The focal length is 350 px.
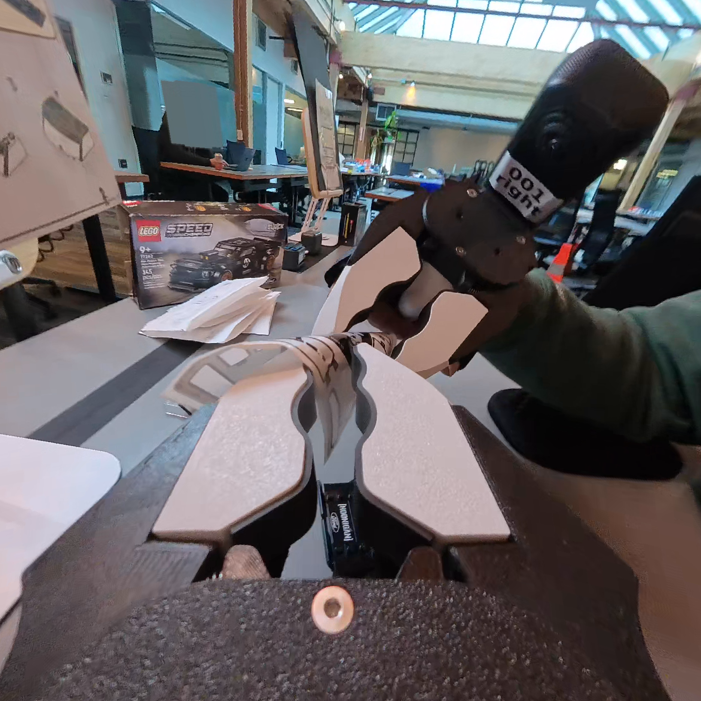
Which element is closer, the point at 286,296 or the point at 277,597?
the point at 277,597

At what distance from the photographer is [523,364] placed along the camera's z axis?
0.326 meters

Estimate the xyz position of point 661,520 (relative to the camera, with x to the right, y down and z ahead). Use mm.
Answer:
(269, 149, 301)

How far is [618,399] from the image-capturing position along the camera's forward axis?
1.101 feet

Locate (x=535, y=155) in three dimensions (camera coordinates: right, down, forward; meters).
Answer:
(0.088, -0.093, 0.175)

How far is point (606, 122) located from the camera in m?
0.139

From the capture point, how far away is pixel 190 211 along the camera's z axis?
1.708 ft

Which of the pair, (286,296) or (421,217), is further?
(286,296)

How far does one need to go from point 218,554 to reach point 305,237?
3.413 feet

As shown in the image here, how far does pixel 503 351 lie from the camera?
324mm

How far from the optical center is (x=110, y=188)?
24.5cm

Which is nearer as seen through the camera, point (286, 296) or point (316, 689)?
point (316, 689)

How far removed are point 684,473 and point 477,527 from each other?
1.454 ft

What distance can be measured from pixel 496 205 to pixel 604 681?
222 mm

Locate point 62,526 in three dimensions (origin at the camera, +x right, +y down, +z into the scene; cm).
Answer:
(-19.5, 11.9, 22.0)

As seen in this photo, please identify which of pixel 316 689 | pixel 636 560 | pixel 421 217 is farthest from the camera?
pixel 636 560

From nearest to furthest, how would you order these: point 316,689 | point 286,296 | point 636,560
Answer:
point 316,689
point 636,560
point 286,296

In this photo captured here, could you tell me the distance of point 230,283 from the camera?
0.566 metres

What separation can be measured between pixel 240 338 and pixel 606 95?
1.467 ft

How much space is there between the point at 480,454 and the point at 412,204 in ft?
0.553

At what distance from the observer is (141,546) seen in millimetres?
57

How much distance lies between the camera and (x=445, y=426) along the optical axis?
88mm

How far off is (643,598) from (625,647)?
280 mm
